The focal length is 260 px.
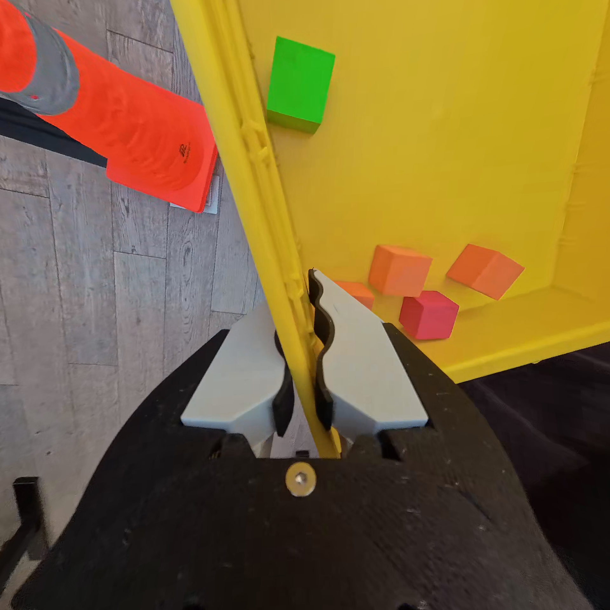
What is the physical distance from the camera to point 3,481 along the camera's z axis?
112.2 centimetres

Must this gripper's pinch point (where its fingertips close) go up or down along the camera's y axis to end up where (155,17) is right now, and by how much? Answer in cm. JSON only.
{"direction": "up", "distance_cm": 77.8}

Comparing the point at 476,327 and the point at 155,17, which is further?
the point at 155,17

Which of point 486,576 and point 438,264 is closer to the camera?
point 486,576

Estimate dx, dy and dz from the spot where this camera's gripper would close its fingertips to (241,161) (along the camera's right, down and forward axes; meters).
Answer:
(-0.015, -0.018, -0.094)

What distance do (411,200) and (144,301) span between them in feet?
3.46

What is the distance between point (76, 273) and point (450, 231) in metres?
1.14

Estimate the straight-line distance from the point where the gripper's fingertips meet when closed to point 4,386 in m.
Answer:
1.45

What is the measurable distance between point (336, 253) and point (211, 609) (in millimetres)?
155

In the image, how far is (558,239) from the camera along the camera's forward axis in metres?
0.18

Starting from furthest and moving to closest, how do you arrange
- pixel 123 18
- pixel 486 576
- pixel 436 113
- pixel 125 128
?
pixel 123 18
pixel 125 128
pixel 436 113
pixel 486 576

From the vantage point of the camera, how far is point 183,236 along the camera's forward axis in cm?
91.9

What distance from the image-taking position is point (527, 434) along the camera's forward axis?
0.26m

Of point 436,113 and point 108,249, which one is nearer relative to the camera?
point 436,113

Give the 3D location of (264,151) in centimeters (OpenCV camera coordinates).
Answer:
(-1.2, -4.5, 7.6)

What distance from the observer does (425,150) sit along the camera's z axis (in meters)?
0.15

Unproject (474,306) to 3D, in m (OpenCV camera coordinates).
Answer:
(0.133, 0.001, 0.200)

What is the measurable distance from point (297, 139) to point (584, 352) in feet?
1.11

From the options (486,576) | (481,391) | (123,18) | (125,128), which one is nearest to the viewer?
(486,576)

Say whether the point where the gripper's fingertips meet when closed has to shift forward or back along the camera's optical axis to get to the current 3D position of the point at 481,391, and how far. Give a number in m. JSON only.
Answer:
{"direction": "forward", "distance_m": 0.159}

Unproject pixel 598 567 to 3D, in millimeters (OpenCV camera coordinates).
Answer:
(199, 178, 174)

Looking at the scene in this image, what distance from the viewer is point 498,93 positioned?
0.14 m

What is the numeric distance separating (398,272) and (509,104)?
0.11 m

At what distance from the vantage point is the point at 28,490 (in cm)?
113.6

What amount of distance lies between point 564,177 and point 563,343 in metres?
0.11

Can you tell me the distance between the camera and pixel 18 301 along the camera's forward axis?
88.1 cm

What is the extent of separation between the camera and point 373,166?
0.15 m
